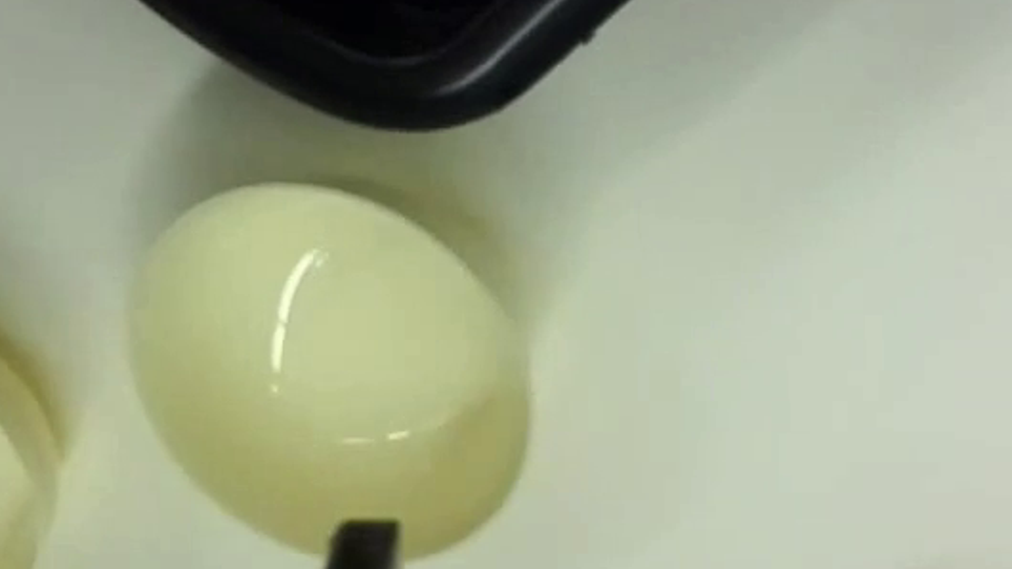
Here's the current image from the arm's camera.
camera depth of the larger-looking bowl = 30 centimetres
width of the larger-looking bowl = 8 centimetres
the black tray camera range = 23 centimetres
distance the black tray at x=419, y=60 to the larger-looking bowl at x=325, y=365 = 9 centimetres
